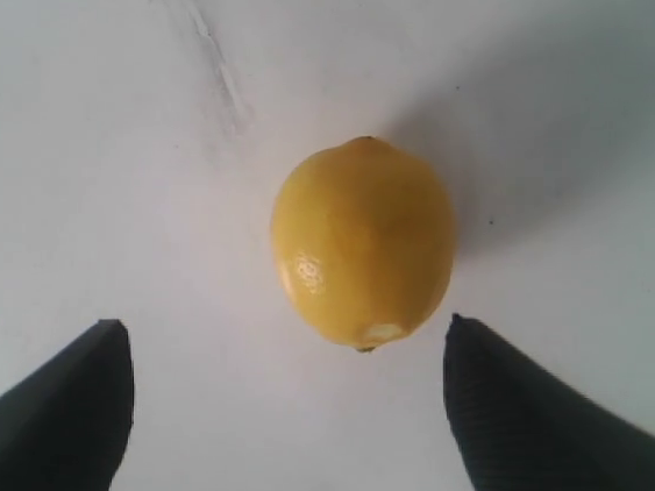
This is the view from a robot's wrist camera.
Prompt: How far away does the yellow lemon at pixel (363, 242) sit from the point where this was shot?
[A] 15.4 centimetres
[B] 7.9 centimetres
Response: A

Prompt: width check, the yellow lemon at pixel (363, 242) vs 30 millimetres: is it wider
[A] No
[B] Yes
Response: B

